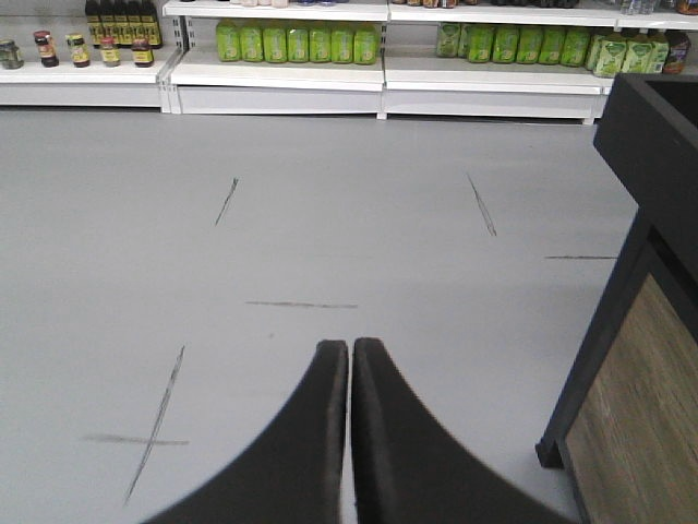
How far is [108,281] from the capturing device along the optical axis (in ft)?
4.98

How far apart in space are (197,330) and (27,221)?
797 mm

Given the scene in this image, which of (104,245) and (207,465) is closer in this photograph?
(207,465)

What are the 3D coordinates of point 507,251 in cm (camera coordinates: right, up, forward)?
(48.7, -2.6, 165.2)

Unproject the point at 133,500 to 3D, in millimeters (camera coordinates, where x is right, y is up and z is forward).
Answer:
(-401, -483, 1023)

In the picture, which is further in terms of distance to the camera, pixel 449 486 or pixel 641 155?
pixel 641 155

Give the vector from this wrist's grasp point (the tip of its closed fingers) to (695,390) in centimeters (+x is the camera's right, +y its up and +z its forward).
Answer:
(40.4, -14.2, 51.5)

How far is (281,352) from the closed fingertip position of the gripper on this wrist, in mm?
1232

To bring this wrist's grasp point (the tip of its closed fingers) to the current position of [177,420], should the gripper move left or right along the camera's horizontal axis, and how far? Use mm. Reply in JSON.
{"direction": "left", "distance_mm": 364}

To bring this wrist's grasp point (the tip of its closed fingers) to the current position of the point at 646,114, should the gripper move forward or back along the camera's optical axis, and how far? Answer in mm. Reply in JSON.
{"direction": "forward", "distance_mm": 503}

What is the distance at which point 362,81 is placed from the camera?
232.2 centimetres

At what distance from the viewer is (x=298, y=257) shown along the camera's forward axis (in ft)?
5.29

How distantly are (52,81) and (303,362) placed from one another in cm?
182.2

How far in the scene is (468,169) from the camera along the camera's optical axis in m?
2.06

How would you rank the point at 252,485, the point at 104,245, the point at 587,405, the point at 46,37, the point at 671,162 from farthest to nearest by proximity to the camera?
the point at 46,37 > the point at 104,245 > the point at 587,405 > the point at 671,162 > the point at 252,485

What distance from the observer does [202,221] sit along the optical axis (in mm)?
1756

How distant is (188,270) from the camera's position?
1561mm

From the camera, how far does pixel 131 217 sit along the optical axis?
1768mm

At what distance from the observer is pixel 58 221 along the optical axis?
1.75 metres

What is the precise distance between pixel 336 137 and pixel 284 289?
37.61 inches

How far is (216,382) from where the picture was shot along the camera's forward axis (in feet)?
4.07

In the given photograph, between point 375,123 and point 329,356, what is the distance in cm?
231.9

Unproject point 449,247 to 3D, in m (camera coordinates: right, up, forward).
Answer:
(0.313, -0.013, 1.663)

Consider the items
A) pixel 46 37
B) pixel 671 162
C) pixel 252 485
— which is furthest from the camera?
pixel 46 37

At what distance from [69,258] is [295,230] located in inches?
26.10

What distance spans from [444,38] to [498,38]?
9.76 inches

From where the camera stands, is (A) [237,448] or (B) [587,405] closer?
(B) [587,405]
